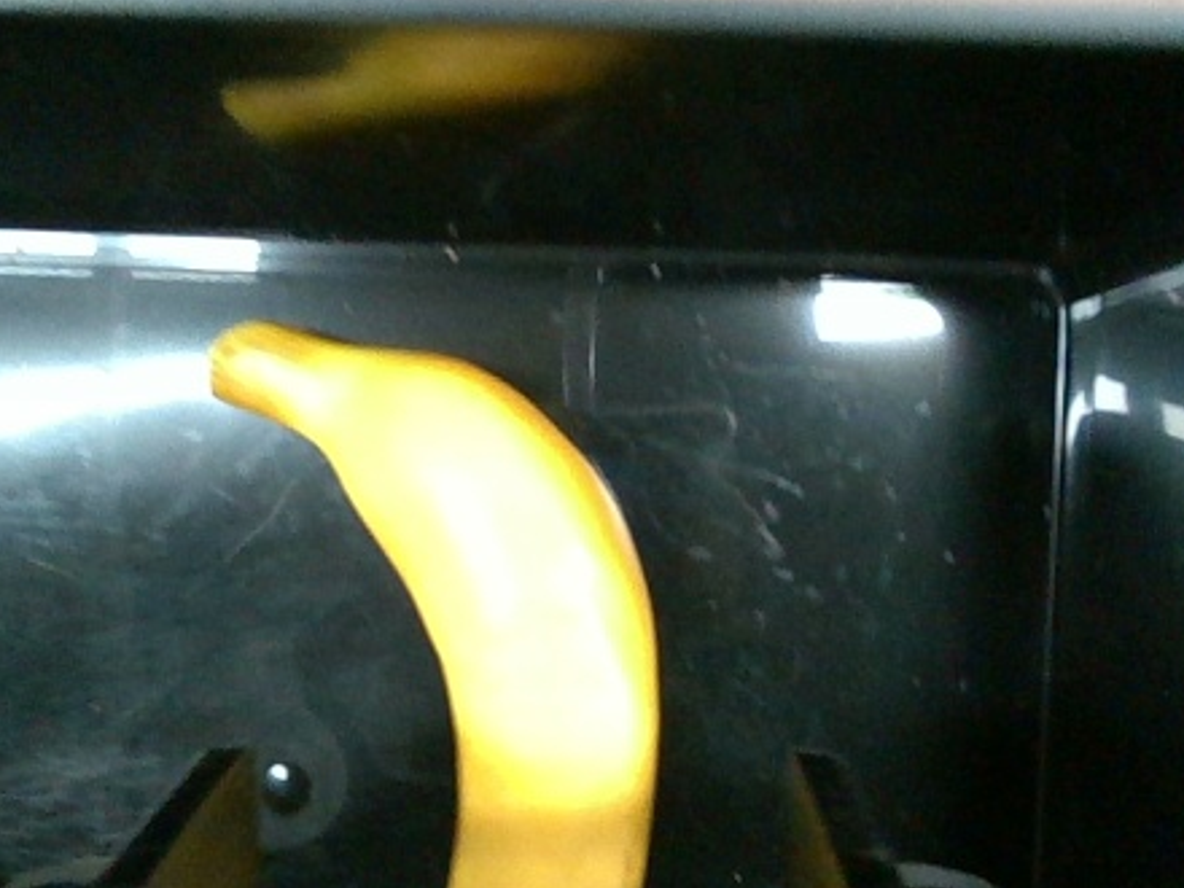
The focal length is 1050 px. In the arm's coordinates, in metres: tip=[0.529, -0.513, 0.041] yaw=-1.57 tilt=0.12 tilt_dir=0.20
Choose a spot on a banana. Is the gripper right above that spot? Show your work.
Banana: at (504, 534)
Spot straight below the gripper: (521, 830)
Offset right in the image ≈ -0.002 m
Offset up in the image ≈ 0.047 m
Image right, in the arm's axes = (cos(yaw), sin(yaw)) = (cos(-1.57), sin(-1.57)) = (0.001, -1.000)
Image up, in the arm's axes = (-sin(yaw), cos(yaw)) = (1.000, 0.001)
Move = offset right × image right + offset up × image up = -0.002 × (0.001, -1.000) + 0.047 × (1.000, 0.001) = (0.047, 0.002) m
New position = tip + move = (0.529, -0.513) + (0.047, 0.002) = (0.576, -0.511) m
Length of the move = √(0.047² + 0.002²) = 0.047 m
Lined up (within 0.02 m)? 0.047 ≥ 0.02, so no
